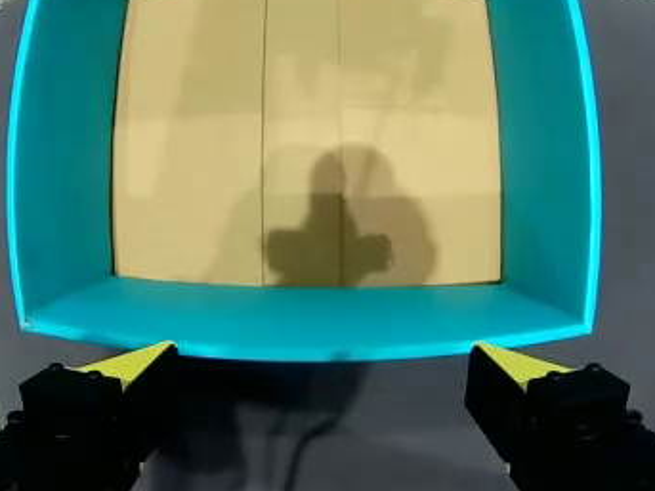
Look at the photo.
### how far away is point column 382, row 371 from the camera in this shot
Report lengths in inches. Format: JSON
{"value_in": 14.1}

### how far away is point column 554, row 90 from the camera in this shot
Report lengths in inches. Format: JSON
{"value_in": 9.1}

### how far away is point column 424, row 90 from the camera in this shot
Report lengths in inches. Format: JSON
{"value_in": 12.8}

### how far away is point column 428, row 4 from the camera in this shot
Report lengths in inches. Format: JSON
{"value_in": 12.4}

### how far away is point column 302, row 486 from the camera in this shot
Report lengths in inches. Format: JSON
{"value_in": 14.8}

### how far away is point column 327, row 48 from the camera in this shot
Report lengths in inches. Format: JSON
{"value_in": 12.6}

